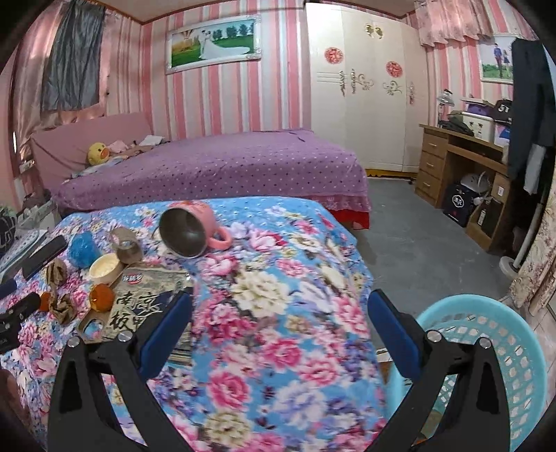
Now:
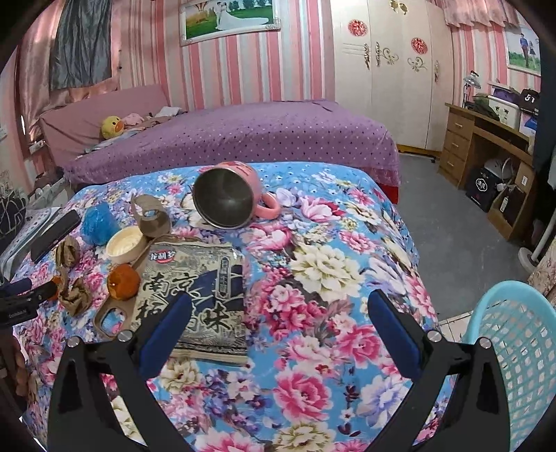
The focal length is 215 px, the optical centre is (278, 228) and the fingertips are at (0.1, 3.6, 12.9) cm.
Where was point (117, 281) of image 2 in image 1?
[97, 297]
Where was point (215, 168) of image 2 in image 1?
[174, 207]
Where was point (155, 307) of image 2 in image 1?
[124, 316]
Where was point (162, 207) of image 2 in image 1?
[135, 239]
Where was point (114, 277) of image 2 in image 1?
[95, 294]
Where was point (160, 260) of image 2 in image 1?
[130, 282]
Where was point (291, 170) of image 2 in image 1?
[247, 205]
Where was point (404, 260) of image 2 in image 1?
[337, 282]
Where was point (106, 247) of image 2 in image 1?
[89, 270]
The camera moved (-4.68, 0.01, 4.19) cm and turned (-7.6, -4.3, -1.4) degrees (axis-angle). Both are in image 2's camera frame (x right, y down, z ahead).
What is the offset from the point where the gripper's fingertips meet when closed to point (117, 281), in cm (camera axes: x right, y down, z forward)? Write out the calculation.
Same point in image 1: (97, 297)
Lens distortion: too large to triangulate
Estimated depth ≈ 15.6 cm
Right of the camera ≈ -15.2 cm
Down from the camera ≈ 5.0 cm
From the fingertips = (right, down, depth) − fingertips = (-15.2, 5.0, 15.6) − (0.1, 3.6, 12.9) = (-15.3, 1.4, 2.7) cm
Between the fingers? no
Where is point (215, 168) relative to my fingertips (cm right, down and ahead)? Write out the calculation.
Same point in image 1: (174, 207)
Lens distortion: too large to triangulate
Estimated depth ≈ 22.3 cm
Right of the camera ≈ -7.0 cm
Down from the camera ≈ -6.6 cm
From the fingertips = (right, down, depth) − fingertips = (-7.0, -6.6, 22.3) − (0.1, 3.6, 12.9) = (-7.1, -10.2, 9.4) cm
Between the fingers? no
